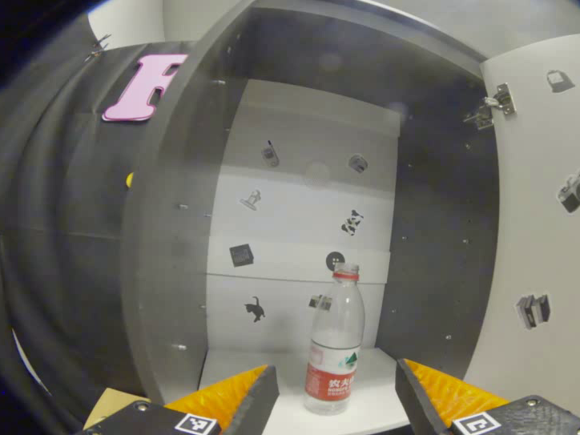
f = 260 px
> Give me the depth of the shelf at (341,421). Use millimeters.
Approximately 230 millimeters.
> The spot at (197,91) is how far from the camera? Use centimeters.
That's 20.1 centimeters.
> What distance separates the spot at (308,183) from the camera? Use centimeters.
Somewhere near 51.5 centimeters.
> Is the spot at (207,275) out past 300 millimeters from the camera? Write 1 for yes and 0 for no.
1
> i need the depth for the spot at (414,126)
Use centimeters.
48.8 centimeters.
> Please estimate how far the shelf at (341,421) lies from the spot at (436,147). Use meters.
Around 0.540 meters.
